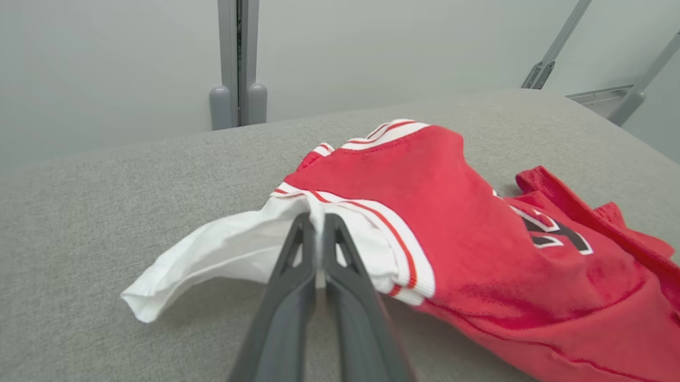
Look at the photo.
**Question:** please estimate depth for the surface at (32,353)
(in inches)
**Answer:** It's 5.3in away.

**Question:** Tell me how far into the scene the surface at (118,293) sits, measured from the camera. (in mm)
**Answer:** I'd say 164mm.

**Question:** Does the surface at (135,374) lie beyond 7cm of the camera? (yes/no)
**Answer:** yes

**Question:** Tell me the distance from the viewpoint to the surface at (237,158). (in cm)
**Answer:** 27.0cm.

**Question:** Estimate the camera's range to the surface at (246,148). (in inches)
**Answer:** Depth: 11.1in.

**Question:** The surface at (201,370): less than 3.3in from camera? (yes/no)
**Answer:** no

